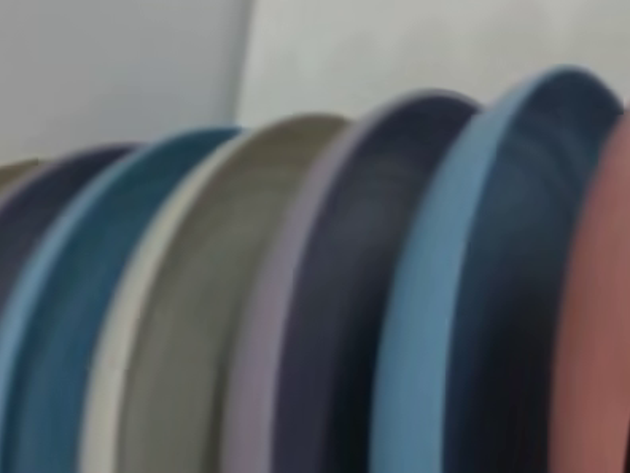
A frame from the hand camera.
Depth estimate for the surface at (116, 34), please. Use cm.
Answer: 51.1 centimetres or so.
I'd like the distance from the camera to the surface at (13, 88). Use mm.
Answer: 472 millimetres from the camera.
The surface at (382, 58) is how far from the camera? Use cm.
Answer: 45.1 centimetres, roughly.
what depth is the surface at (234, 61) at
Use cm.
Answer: I'd estimate 52.7 centimetres.
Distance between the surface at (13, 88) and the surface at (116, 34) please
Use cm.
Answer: Looks like 6.6 centimetres.
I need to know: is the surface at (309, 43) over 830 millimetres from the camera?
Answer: No.
